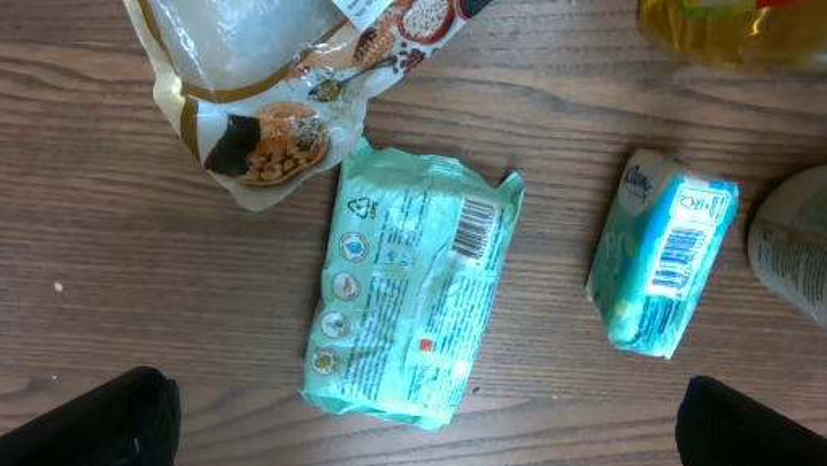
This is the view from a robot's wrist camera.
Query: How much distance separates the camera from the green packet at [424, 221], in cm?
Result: Around 21.7 cm.
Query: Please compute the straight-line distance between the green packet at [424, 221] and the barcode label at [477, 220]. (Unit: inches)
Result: Around 0.9 in.
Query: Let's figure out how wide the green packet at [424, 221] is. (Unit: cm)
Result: Around 7.4 cm.
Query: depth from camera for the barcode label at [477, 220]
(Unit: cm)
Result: Around 21.8 cm.
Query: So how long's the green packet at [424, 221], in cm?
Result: Around 12.2 cm.
